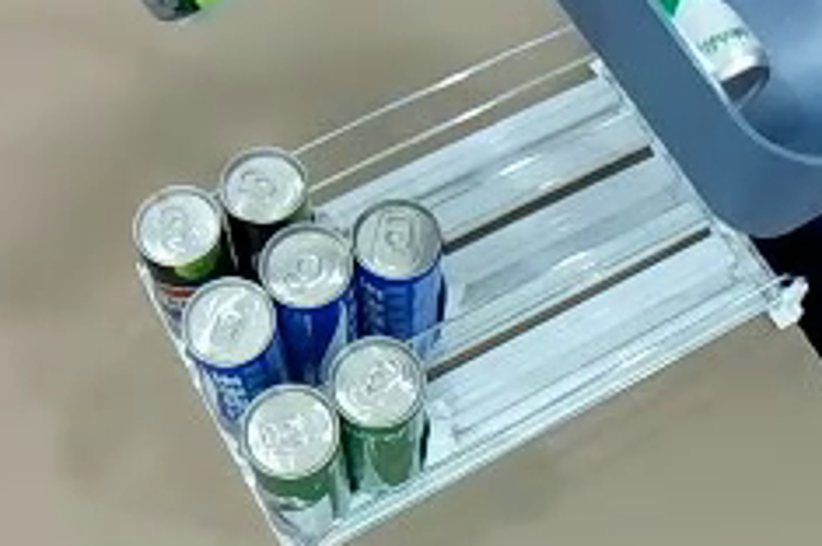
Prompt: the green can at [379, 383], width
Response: approx. 0.046 metres

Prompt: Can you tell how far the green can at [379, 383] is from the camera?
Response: approx. 0.658 metres

